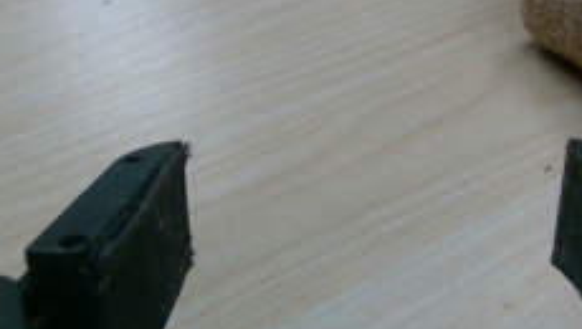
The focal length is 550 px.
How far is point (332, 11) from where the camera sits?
0.249 metres

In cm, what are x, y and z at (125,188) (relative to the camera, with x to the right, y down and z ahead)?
(-2.4, 0.3, 8.2)

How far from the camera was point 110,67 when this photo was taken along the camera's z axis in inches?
8.80

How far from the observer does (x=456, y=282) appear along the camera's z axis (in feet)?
0.504

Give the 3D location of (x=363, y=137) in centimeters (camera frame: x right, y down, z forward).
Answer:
(2.6, -1.0, 19.4)

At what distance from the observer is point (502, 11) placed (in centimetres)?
24.8

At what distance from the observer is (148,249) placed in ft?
0.270

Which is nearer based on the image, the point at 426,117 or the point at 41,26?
the point at 426,117

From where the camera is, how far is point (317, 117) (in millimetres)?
201

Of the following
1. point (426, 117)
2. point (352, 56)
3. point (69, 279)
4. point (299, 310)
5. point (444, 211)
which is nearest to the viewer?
point (69, 279)

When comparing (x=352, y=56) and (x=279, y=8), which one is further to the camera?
(x=279, y=8)

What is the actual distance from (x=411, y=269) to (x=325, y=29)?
0.123 m

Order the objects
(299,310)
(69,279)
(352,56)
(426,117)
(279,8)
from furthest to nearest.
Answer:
1. (279,8)
2. (352,56)
3. (426,117)
4. (299,310)
5. (69,279)

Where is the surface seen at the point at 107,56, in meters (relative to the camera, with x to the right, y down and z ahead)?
(-0.074, -0.044, 0.228)

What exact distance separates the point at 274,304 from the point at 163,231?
70mm

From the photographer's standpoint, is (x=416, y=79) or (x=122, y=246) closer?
(x=122, y=246)

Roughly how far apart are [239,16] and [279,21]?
1.9cm

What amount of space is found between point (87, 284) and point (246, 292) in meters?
0.090

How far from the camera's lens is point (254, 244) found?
16.5 centimetres

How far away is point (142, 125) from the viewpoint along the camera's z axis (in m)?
0.200

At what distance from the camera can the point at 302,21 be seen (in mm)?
244

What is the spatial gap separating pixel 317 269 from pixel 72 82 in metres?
0.126
